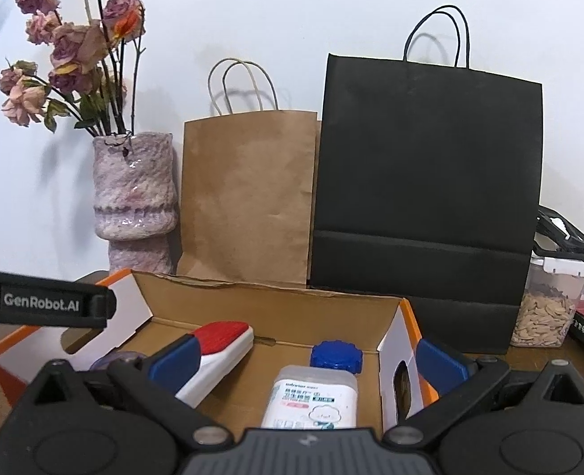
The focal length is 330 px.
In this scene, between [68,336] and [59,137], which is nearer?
[68,336]

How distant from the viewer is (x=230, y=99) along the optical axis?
474mm

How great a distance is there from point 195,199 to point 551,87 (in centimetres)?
56.4

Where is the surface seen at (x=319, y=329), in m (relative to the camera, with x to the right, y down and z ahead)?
(0.029, 0.100, 0.352)

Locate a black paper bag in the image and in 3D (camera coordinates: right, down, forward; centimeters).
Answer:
(424, 169), at (13.9, -7.3, 32.7)

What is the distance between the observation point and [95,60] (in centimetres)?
32.2

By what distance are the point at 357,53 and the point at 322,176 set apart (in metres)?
0.211

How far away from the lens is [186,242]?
0.486 meters

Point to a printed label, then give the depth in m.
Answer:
(313,388), 0.222 m

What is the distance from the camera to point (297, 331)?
358 millimetres

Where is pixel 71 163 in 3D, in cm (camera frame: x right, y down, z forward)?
(-46.9, -16.5, 58.2)

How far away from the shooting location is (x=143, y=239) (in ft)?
1.481

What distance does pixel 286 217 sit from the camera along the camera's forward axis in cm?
41.1

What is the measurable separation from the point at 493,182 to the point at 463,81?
0.382 ft

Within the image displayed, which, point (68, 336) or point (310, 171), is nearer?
point (68, 336)

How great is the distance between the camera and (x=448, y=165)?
0.319 metres

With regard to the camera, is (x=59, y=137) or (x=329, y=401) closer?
(x=329, y=401)

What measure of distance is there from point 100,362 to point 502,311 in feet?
1.469

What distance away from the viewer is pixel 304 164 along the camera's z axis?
1.335 ft
